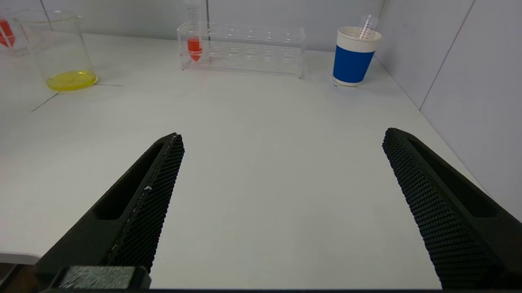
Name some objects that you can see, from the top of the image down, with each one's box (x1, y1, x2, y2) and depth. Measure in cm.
- clear plastic tube: [184, 0, 202, 62], 49.8 cm
- glass beaker: [14, 11, 97, 91], 38.3 cm
- clear plastic tube: [358, 14, 379, 39], 62.6 cm
- clear test tube rack: [177, 22, 305, 78], 62.4 cm
- blue paper cup: [333, 27, 382, 86], 46.0 cm

